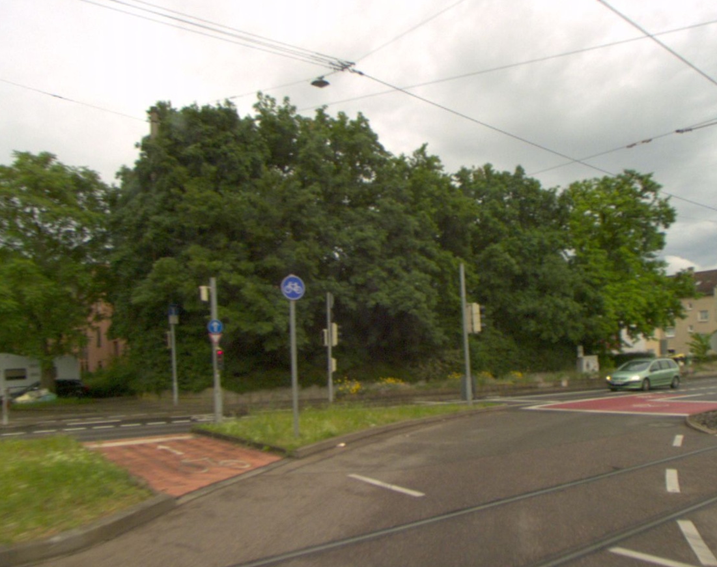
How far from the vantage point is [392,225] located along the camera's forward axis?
26.1 metres

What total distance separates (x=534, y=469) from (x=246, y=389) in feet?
58.1

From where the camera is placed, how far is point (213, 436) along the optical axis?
1200 centimetres

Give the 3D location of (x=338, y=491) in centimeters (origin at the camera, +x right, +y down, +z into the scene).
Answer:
(-25, 264, 727)

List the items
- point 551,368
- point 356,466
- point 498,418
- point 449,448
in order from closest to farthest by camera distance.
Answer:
1. point 356,466
2. point 449,448
3. point 498,418
4. point 551,368

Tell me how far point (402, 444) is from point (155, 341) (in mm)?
16631

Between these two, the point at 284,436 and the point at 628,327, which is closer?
the point at 284,436

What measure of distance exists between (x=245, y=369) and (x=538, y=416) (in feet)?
43.9

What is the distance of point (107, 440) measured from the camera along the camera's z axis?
42.6 ft

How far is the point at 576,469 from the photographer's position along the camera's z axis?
7.72 meters

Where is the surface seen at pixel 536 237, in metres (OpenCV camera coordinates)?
(10.73, -2.62, 36.22)

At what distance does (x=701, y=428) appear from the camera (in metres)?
11.4

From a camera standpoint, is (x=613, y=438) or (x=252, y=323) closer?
(x=613, y=438)

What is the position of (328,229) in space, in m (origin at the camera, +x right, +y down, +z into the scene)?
(-1.26, -2.17, 25.25)

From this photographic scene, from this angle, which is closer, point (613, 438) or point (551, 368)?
point (613, 438)

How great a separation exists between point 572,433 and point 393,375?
13.7m

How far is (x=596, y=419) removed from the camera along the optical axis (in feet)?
44.1

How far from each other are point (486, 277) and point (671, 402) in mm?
16832

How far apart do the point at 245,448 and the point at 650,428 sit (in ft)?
26.5

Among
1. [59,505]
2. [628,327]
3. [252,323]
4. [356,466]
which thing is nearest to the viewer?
[59,505]

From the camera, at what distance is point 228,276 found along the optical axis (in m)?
21.4

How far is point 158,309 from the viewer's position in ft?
78.0

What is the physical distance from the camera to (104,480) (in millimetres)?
6830
